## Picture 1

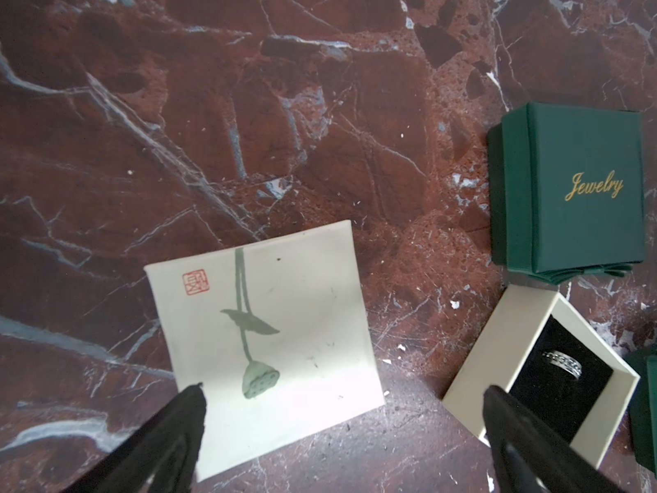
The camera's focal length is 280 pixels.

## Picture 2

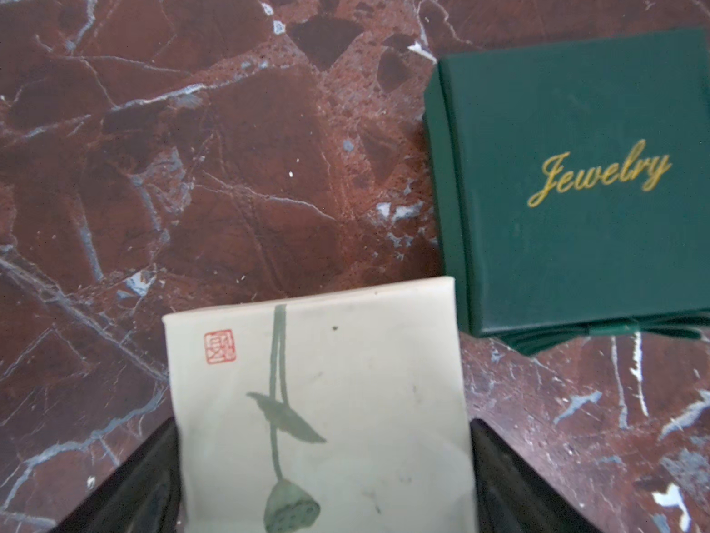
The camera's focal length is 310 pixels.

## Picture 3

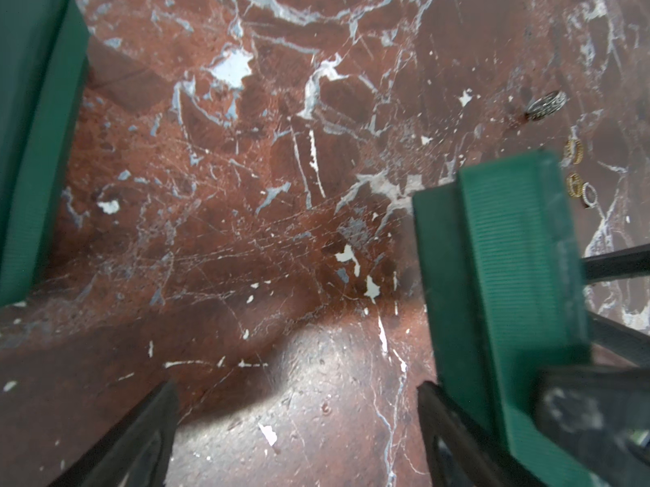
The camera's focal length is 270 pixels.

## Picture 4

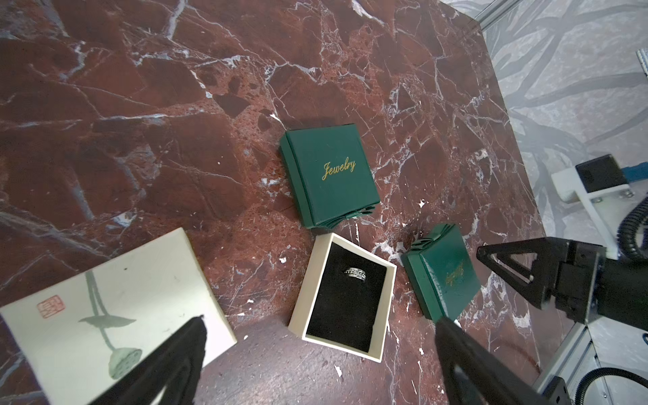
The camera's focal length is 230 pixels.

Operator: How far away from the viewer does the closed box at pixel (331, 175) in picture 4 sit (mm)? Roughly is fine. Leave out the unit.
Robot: 218
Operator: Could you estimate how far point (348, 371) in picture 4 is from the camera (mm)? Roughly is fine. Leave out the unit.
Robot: 225
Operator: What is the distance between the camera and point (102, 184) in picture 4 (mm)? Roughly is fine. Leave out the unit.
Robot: 162
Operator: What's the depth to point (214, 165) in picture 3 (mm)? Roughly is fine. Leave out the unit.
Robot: 117
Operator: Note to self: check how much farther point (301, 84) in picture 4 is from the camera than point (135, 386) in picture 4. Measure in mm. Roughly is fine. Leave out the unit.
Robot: 205
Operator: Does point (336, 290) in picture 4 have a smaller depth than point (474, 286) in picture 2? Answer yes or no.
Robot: No
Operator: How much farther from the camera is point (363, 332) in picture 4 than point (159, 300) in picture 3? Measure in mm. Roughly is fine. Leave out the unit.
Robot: 115
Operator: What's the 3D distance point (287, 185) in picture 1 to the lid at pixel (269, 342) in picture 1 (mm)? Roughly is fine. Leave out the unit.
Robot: 73
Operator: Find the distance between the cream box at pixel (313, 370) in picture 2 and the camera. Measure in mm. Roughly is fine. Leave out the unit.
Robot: 88
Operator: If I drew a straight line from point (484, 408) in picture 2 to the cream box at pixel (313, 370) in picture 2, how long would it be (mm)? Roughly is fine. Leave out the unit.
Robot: 82
